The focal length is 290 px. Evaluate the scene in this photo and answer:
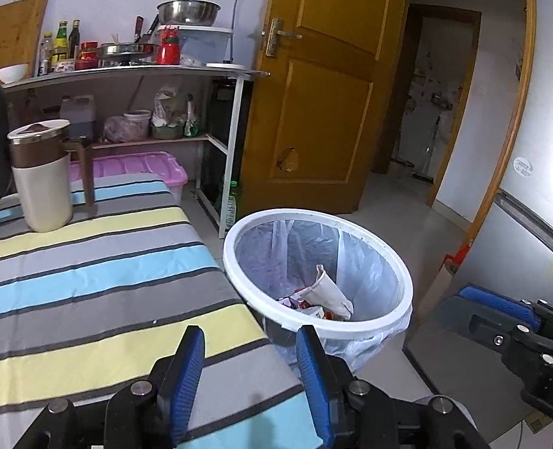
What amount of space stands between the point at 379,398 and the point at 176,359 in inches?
2.64

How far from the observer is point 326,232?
45.8 centimetres

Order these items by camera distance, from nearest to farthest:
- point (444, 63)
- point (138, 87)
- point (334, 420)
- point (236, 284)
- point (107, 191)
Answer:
point (334, 420), point (236, 284), point (107, 191), point (138, 87), point (444, 63)

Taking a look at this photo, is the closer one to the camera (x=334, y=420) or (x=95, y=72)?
(x=334, y=420)

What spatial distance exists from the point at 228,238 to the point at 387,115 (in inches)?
111.62

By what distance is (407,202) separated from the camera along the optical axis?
2368 mm

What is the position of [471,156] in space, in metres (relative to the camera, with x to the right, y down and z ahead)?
(1.680, -0.634, 2.010)

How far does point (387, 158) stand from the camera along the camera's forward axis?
2917mm

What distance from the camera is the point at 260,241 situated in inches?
16.68

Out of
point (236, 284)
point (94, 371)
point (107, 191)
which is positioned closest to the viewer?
point (94, 371)

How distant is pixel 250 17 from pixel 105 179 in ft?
4.200

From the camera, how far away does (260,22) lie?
4.105ft

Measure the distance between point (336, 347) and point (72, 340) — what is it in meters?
0.244

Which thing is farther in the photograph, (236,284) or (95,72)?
(95,72)

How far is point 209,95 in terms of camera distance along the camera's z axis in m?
1.300

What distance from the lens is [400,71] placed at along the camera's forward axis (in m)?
2.459

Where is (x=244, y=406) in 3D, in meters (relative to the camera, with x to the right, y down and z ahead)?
(-0.021, 0.127, 0.172)

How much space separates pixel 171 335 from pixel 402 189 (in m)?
2.860

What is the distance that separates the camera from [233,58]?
129.1cm

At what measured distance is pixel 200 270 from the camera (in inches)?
11.50

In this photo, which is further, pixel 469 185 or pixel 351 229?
pixel 469 185

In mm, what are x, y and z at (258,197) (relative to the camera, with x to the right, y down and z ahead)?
(-85, -132, 1411)

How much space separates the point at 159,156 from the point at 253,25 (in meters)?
0.857
